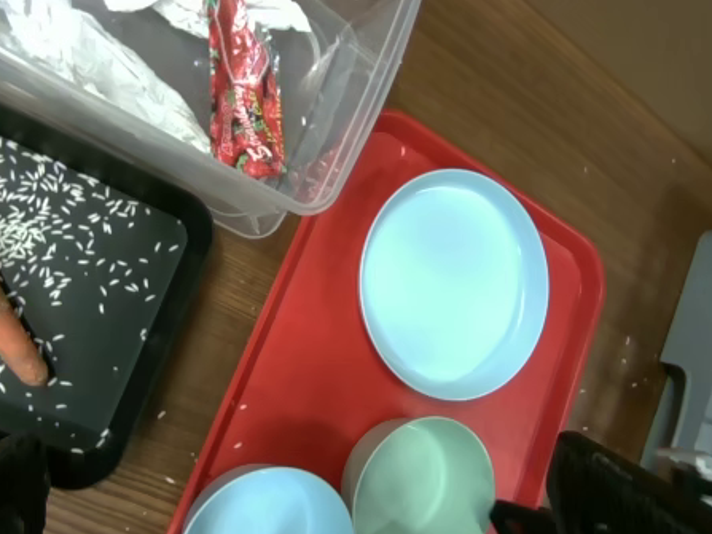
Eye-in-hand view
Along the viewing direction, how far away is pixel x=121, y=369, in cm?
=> About 32.2 cm.
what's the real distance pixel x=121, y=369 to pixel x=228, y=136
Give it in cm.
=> About 17.1 cm.
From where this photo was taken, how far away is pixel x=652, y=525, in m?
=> About 0.072 m.
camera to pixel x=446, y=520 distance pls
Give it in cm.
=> About 41.0 cm.
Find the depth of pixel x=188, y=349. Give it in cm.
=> About 34.5 cm.
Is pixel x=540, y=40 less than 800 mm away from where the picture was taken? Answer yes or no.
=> Yes.
